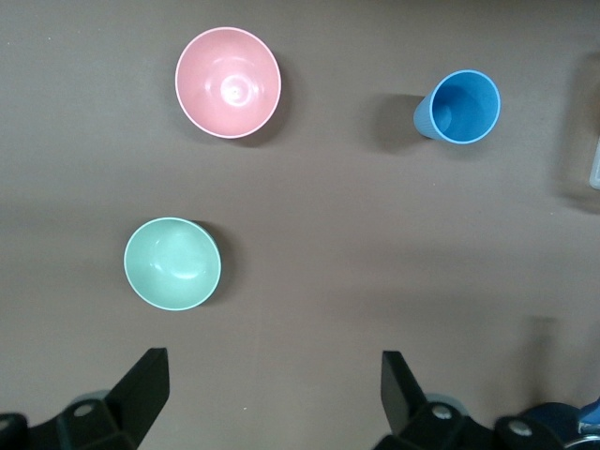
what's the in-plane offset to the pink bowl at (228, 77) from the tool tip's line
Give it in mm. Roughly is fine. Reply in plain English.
The gripper is lined up with the pink bowl at (228, 77) once it moves 88 mm to the left and 226 mm up.
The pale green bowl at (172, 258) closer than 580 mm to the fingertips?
yes
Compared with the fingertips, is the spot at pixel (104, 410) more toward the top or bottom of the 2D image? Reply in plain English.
The spot at pixel (104, 410) is closer to the bottom edge than the fingertips.
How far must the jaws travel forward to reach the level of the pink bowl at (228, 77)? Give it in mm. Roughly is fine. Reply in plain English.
The along-axis distance from the fingertips to the pink bowl at (228, 77) works out to 366 mm.
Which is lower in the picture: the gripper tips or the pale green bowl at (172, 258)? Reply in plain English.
The gripper tips are lower in the picture.
